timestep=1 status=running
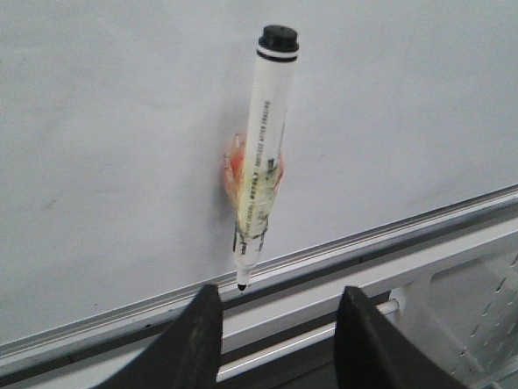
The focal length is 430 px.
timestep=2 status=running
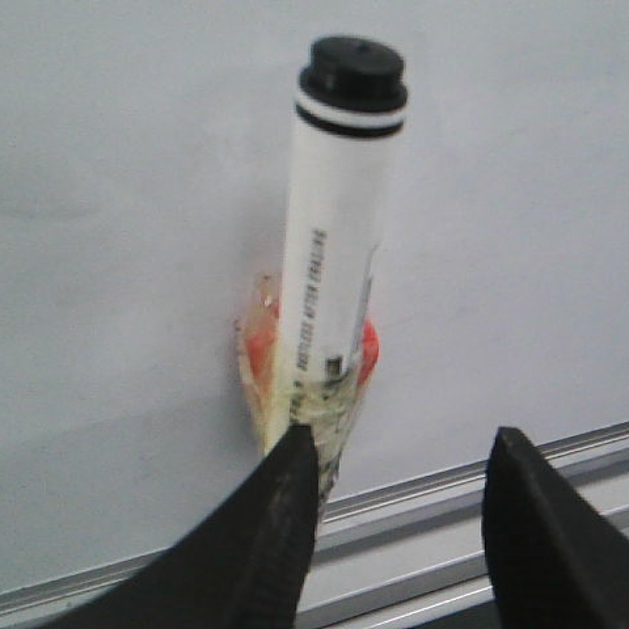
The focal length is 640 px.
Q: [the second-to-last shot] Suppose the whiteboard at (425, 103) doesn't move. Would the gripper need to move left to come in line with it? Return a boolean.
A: false
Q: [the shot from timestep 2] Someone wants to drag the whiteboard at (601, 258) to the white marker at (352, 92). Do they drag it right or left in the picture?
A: left
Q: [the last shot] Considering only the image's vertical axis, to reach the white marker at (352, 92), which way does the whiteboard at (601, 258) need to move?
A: up
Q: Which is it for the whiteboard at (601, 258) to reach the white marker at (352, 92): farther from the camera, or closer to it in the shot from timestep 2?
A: closer
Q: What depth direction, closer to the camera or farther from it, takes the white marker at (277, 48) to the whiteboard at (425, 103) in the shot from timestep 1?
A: farther
